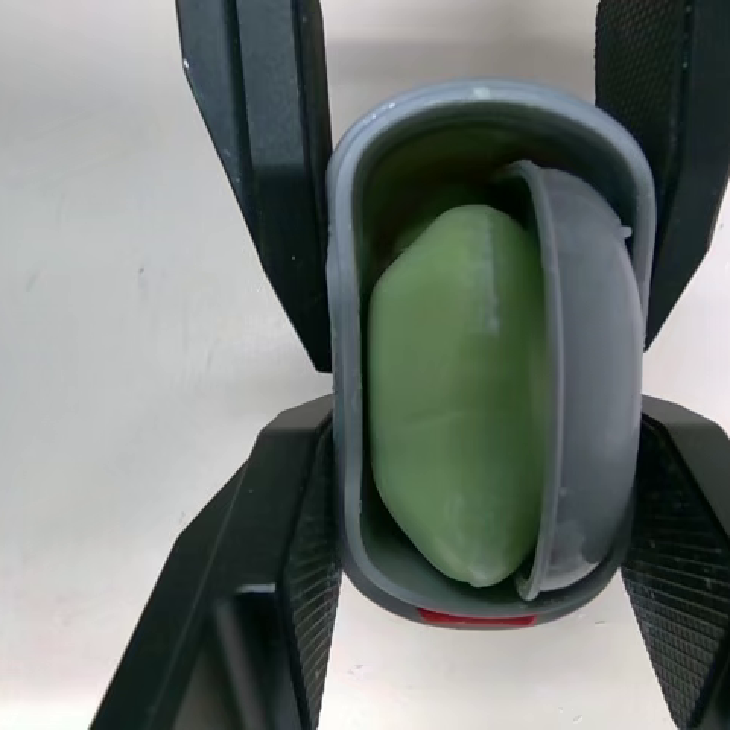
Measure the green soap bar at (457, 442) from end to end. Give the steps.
Physical size ≈ 4.3 cm
Edges: (457, 209), (457, 578)
Size in the image = 578 − 209 = 369 px
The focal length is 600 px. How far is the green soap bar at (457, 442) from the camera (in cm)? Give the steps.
Depth = focal length × physical size / size in the image = 600 × 4.3 / 369 = 7.0 cm
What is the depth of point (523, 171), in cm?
7.1
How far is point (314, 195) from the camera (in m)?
0.070
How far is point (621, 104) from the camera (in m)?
0.077
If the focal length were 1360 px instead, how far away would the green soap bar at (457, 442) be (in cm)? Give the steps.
Depth = focal length × physical size / size in the image = 1360 × 4.3 / 369 = 15.8 cm
